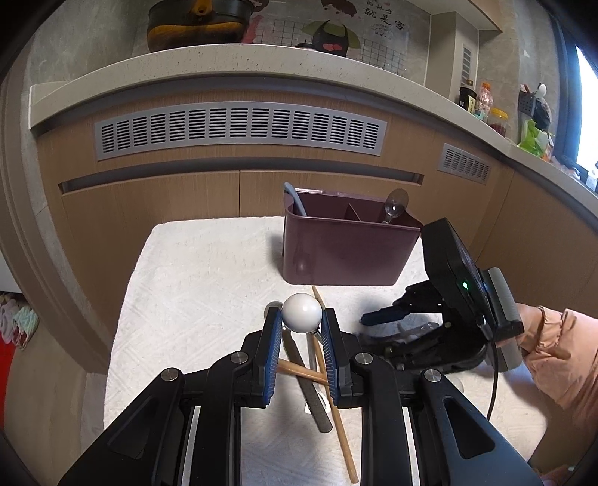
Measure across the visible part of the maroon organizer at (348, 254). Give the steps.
Actual size ≈ 13.0 cm
Opposite edges: (351, 285), (353, 195)
Apparent size = sqrt((353 - 351)^2 + (285 - 195)^2) = 90 px
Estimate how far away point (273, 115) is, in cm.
35.0
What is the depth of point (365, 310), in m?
0.287
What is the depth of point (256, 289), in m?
0.293
